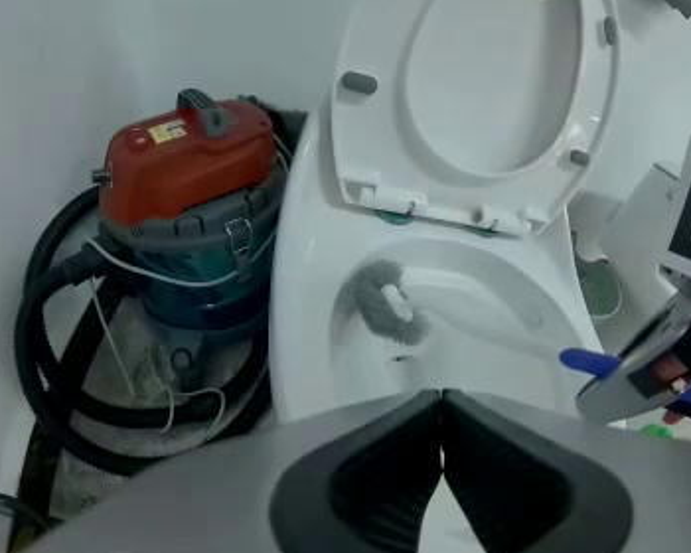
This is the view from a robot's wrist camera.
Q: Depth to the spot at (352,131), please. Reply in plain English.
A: Estimated at 0.318 meters.
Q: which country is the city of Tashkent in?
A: Uzbekistan
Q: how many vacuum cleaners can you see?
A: One
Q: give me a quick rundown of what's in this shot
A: A white toilet with its seat up has a brush with a blue-ended handle inside the bowl, held by a gripper coming in from the right. A red and dark teal vacuum with a black hose sits on the floor to the left. The dark jaws of the camera's own gripper show at the bottom.
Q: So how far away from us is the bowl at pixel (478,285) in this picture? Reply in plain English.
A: Approximately 0.427 meters.
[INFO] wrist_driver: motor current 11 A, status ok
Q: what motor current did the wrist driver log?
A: It logged a motor current of 11 A.
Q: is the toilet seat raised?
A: Yes, it's up.
